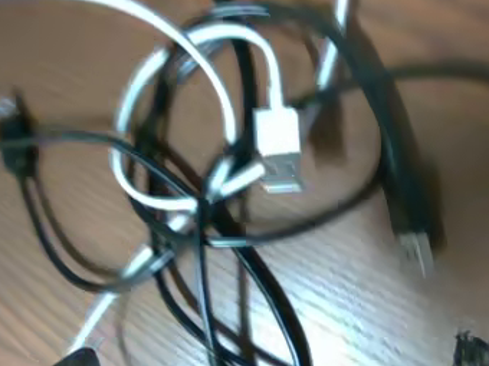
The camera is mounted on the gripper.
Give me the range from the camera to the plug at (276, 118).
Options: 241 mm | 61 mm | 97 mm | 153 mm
153 mm
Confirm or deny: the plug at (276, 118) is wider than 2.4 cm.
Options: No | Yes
No
